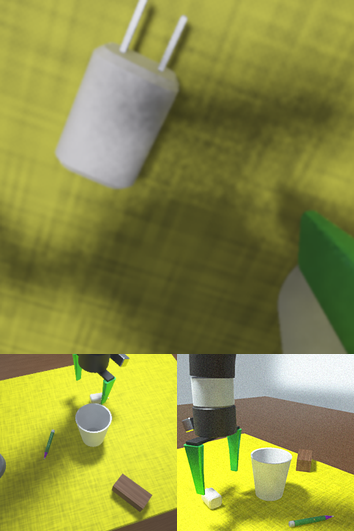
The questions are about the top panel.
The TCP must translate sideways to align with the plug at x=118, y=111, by 6 mm right.
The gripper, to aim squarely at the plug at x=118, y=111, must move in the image up.
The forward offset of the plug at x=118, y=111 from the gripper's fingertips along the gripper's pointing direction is 30 mm.
